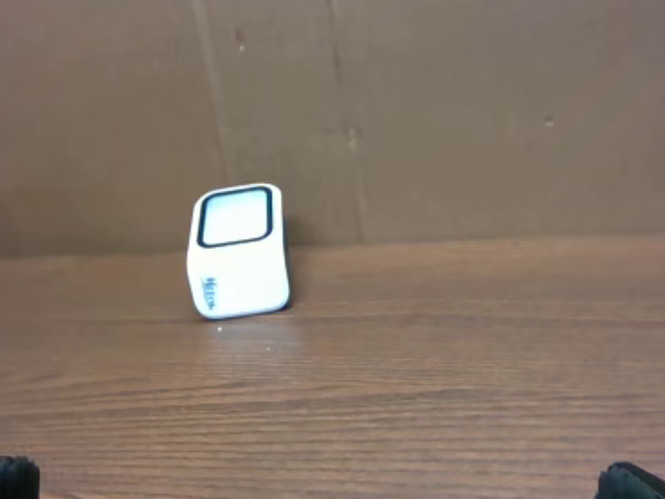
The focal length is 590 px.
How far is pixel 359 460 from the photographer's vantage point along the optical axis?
0.350 metres

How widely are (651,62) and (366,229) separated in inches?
12.18

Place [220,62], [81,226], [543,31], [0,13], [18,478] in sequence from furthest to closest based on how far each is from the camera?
1. [81,226]
2. [0,13]
3. [220,62]
4. [543,31]
5. [18,478]

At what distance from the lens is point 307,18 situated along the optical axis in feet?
1.890

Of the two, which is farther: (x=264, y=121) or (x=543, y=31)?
(x=264, y=121)

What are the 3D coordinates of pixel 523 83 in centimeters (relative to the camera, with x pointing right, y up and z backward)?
(17.6, 15.3, -55.1)

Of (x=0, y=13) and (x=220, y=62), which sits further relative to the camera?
(x=0, y=13)

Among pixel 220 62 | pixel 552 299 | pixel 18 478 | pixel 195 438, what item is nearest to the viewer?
pixel 18 478

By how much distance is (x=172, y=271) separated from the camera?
666mm

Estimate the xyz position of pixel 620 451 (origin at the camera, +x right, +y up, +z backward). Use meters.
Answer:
(0.162, -0.114, -0.327)

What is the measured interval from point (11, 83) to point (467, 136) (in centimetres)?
54.0

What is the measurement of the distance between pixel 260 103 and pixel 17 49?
305mm

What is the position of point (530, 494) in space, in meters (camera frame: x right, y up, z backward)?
(0.106, -0.131, -0.309)

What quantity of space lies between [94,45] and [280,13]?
22.4 centimetres

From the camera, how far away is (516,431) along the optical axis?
13.90 inches

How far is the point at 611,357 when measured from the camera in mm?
407

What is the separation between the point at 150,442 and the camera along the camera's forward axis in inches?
15.45

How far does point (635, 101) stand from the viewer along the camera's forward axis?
0.532m

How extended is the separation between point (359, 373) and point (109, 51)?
463 mm

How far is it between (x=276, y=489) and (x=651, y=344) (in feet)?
0.915

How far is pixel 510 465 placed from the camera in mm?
330

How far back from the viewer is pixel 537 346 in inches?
16.96

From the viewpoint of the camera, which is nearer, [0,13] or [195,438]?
[195,438]
